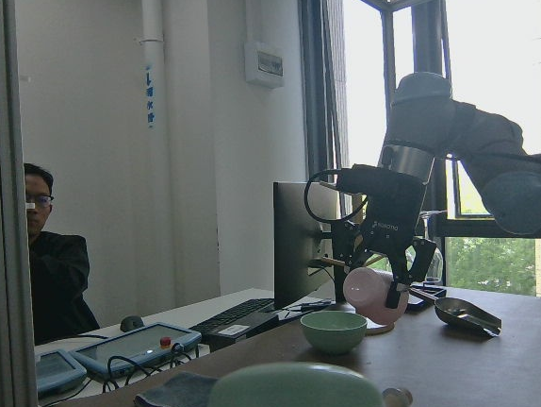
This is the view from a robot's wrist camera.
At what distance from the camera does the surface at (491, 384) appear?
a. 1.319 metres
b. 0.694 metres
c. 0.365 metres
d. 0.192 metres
b

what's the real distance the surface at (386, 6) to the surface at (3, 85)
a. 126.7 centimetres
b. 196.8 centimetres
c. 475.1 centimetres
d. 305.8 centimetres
a

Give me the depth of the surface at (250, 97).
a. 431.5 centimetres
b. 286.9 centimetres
b

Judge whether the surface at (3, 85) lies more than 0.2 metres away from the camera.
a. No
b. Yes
b

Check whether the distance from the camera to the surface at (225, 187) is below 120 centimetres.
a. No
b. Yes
a

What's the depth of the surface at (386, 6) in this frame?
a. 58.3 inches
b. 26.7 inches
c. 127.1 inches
a

